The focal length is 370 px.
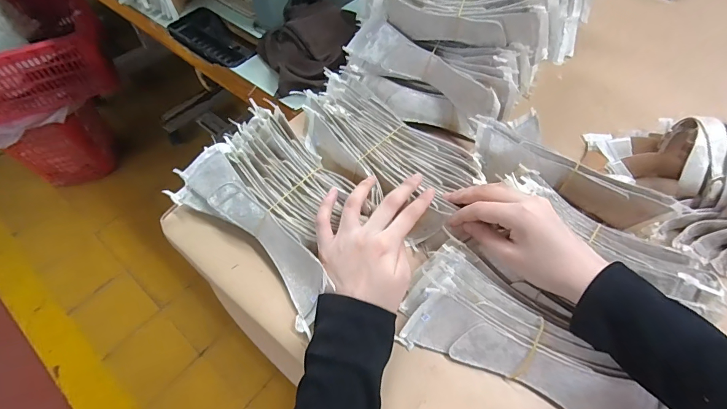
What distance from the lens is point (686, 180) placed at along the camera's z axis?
40.8 cm

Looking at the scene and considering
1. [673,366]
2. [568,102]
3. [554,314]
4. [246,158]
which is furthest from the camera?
[568,102]

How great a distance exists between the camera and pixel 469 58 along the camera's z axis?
455 mm

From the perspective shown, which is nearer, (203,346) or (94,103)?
(203,346)

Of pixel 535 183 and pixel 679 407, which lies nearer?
pixel 679 407

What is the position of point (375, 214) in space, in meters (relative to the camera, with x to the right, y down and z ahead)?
(0.011, 0.009, 0.351)

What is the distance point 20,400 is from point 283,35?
1147 mm

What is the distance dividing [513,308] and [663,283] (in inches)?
5.58

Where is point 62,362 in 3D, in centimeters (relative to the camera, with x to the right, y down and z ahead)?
(-79.5, 41.7, 99.2)

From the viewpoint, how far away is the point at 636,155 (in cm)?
47.3

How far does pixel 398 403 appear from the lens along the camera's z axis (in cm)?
32.6

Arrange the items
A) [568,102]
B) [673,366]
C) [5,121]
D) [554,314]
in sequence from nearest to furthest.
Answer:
[673,366]
[554,314]
[568,102]
[5,121]

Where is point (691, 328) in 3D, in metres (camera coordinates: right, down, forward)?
(0.241, 0.091, 0.275)

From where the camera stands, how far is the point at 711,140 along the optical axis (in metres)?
0.402

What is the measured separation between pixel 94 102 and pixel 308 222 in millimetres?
1207

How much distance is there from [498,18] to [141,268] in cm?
116.4

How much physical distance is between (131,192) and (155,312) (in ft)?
1.416

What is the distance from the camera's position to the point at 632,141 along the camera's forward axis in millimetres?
477

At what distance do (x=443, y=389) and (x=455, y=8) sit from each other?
1.317ft

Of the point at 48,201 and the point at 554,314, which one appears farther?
the point at 48,201

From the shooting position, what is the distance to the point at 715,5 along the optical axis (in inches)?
26.60

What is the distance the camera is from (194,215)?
0.419m

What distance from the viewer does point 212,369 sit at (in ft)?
3.306
